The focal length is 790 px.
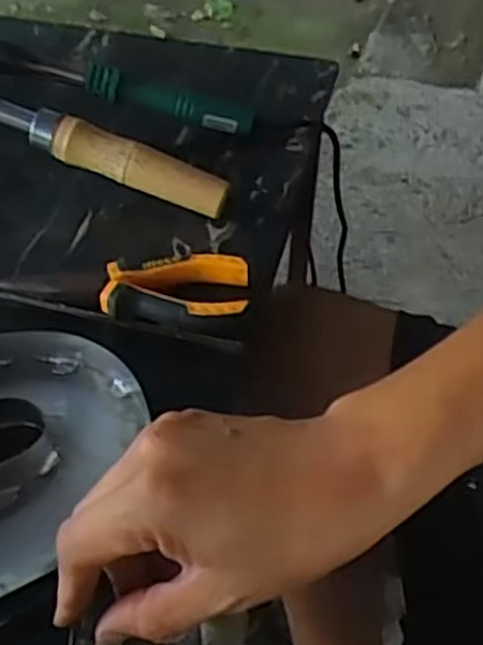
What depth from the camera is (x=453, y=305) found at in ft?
4.233

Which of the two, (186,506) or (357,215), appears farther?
(357,215)

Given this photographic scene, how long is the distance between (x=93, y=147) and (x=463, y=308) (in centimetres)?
90.4

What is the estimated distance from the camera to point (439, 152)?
1583mm

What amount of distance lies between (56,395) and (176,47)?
37.6 centimetres

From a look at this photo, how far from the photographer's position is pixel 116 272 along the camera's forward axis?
48.1 centimetres

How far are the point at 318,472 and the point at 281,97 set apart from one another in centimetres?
40.9

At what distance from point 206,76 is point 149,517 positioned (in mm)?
463

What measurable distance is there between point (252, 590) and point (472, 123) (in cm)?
151.7

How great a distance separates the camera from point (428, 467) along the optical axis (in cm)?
32.0

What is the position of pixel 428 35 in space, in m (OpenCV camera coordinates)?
(0.494, -0.757, 2.106)

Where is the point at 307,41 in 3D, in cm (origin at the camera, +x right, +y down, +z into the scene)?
(19.8, -84.4, 238.2)

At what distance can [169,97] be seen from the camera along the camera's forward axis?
0.581 metres

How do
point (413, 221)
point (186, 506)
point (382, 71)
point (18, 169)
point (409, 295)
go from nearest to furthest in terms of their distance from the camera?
point (186, 506)
point (18, 169)
point (409, 295)
point (413, 221)
point (382, 71)

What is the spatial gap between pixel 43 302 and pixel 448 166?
1217mm

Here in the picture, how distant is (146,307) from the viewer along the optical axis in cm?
47.1

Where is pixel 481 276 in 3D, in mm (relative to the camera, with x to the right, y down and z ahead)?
(403, -78, 1351)

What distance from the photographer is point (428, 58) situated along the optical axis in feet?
6.796

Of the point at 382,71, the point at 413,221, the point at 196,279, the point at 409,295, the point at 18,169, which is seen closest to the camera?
the point at 196,279

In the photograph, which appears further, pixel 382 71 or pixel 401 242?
pixel 382 71

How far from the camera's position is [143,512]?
0.966 ft

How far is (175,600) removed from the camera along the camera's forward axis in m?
0.320

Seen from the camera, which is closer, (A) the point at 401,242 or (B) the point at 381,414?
(B) the point at 381,414
